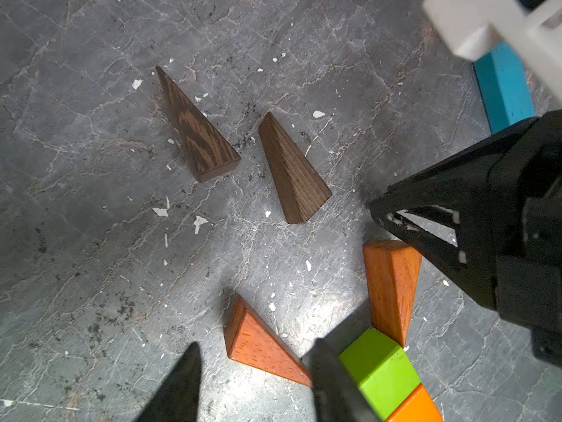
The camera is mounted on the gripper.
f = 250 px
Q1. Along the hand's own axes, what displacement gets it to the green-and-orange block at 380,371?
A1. 0.074 m to the right; 0.058 m down; 0.033 m forward

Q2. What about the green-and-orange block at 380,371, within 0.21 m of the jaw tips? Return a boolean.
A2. True

